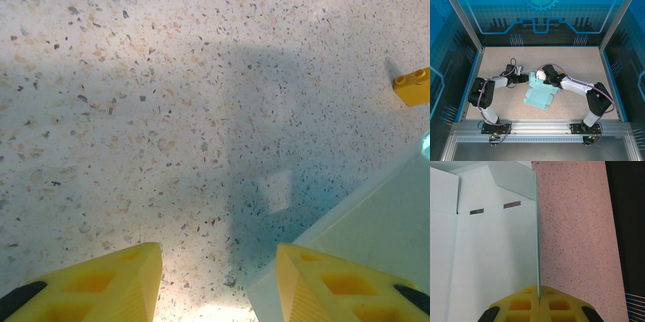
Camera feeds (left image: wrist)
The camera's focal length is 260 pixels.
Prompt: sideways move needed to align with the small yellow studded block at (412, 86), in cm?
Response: That's 19.5 cm right.

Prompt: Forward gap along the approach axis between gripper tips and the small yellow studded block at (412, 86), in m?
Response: The small yellow studded block at (412, 86) is 0.203 m ahead.

